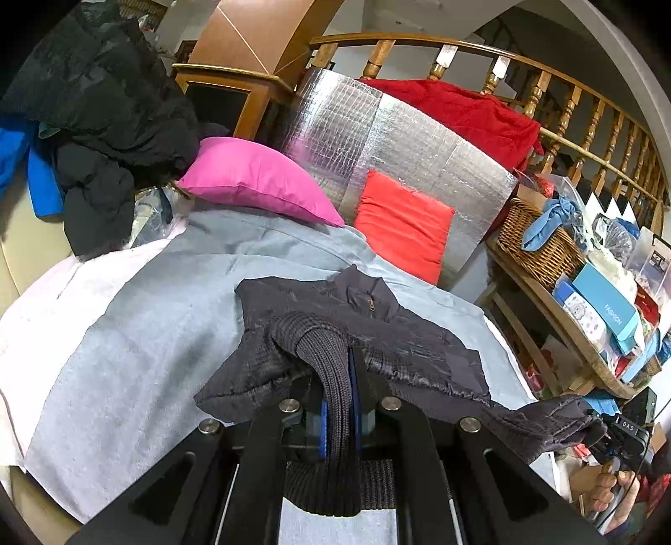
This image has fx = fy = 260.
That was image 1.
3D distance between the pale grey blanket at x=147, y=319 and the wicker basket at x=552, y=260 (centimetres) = 111.0
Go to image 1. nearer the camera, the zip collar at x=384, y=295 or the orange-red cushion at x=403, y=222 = zip collar
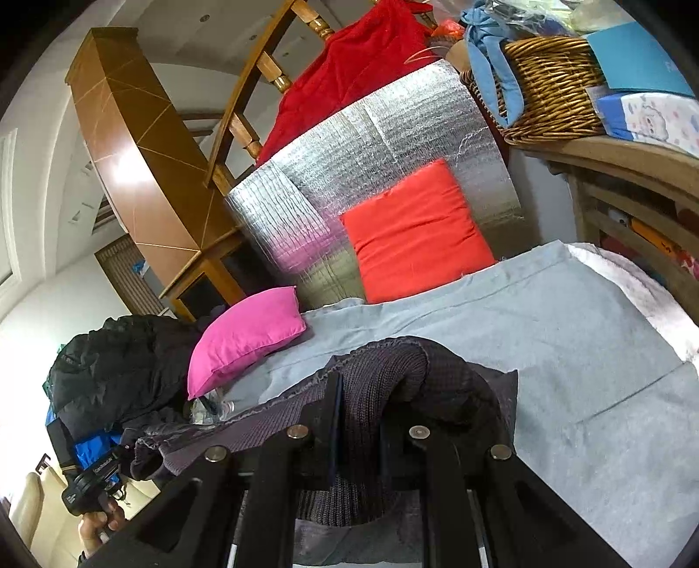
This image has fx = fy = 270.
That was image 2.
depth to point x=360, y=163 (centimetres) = 80.0
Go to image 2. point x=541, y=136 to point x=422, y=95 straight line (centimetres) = 42.9
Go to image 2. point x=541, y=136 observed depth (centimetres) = 35.6
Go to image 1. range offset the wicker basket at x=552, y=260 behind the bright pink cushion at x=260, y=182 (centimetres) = 20.0
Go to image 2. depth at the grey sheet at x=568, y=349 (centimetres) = 30.1
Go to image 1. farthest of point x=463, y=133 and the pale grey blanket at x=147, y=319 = point x=463, y=133
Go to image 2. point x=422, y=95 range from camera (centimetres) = 60.6
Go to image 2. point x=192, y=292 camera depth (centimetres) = 100.5
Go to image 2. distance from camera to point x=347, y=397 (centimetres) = 10.2
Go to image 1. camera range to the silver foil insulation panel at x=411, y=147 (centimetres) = 86.2
